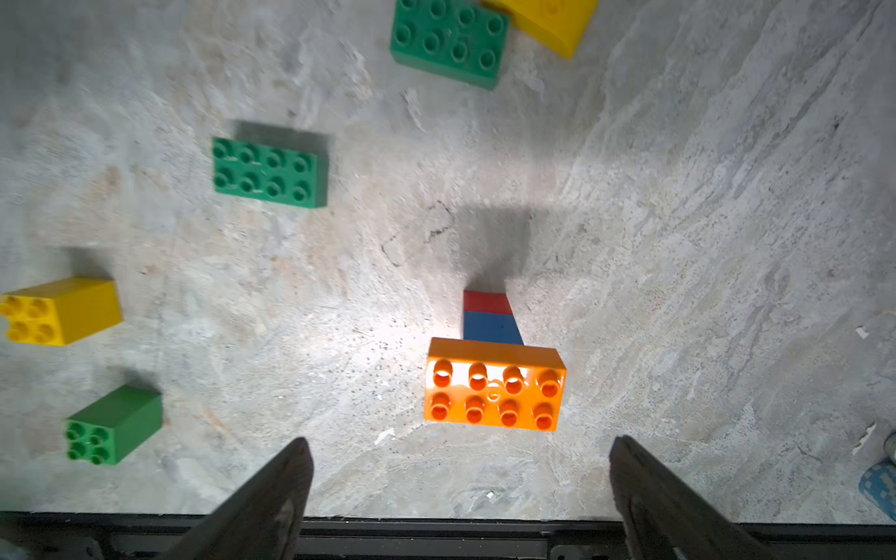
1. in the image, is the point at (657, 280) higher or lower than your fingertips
higher
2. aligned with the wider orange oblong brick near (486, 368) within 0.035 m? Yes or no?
yes
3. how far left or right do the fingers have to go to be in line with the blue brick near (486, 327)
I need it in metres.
right 0.016 m
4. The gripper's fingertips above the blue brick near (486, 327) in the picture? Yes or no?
no
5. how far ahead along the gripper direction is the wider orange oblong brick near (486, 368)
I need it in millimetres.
46 mm
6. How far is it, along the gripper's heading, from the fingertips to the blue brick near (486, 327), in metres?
0.084 m
